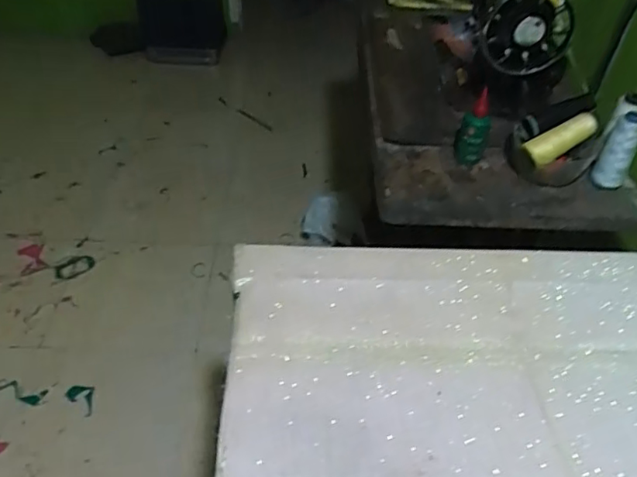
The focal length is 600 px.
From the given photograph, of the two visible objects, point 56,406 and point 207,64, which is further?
point 207,64

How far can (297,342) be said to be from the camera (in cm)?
64.4

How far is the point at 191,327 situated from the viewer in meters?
1.541

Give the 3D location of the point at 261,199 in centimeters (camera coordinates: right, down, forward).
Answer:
(-19.3, -13.3, 201.9)

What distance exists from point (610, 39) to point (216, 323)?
107.1 centimetres

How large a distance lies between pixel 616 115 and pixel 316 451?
0.600 metres

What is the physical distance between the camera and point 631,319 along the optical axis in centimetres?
66.7

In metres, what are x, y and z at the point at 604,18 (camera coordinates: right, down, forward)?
(0.486, -0.375, 1.014)

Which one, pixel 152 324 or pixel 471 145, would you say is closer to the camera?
pixel 471 145

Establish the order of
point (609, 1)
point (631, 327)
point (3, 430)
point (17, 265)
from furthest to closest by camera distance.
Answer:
point (17, 265) > point (3, 430) > point (609, 1) > point (631, 327)

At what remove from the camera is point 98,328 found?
61.53 inches

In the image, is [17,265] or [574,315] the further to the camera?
[17,265]

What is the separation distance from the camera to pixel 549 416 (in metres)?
0.589

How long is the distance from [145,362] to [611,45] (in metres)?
1.207

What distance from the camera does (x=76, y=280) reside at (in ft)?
5.581

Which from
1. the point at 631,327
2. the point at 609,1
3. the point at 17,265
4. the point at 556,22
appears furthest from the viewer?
the point at 17,265

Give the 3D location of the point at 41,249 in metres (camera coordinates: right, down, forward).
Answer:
(-0.810, 0.033, 1.741)

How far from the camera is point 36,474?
1.301m

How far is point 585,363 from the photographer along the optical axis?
63.4cm

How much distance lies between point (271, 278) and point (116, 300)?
3.495ft

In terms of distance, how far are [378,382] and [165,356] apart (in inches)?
39.02

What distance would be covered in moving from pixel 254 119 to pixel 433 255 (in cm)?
164.2

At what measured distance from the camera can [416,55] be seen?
106.1 cm
